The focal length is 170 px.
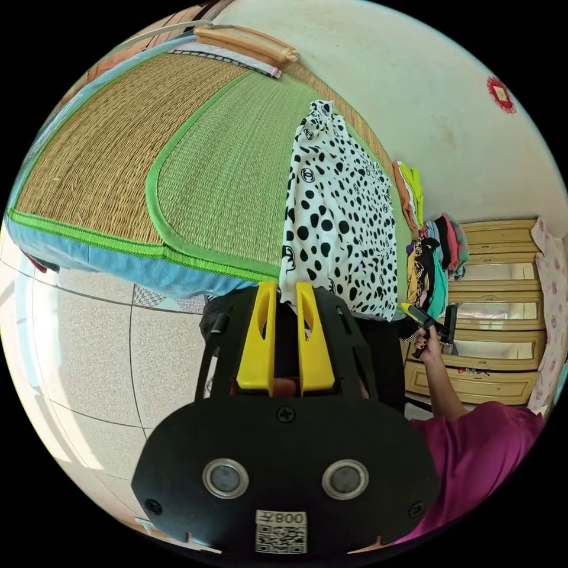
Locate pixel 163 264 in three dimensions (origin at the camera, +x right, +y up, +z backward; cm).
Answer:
(-13.2, 2.6, -14.5)

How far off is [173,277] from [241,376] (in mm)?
153

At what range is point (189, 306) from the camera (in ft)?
1.95

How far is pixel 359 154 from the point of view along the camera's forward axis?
0.43m

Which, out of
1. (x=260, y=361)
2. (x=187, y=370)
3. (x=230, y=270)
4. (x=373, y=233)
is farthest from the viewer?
(x=187, y=370)

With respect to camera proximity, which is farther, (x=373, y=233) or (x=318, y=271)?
(x=373, y=233)

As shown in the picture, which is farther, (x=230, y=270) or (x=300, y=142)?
(x=300, y=142)

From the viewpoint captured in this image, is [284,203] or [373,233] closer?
[284,203]

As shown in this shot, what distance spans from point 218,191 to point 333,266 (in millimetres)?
212

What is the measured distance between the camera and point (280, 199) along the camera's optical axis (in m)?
0.22

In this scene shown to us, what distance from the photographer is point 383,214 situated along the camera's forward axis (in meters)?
0.49

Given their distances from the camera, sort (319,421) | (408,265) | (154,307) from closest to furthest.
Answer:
(319,421) → (154,307) → (408,265)

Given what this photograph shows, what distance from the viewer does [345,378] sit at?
0.06 metres

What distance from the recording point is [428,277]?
25.52 inches

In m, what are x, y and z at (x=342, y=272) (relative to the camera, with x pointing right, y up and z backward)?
(0.101, 0.032, -0.300)

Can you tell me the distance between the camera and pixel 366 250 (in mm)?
387

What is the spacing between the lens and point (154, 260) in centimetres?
13.7

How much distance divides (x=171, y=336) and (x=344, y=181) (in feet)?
2.50

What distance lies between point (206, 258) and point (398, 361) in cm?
58.5

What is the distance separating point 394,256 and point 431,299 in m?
0.39

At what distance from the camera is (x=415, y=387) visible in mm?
1166

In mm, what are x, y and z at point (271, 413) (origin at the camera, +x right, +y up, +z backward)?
(-5, -42, -47)

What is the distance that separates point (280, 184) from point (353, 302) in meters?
0.26
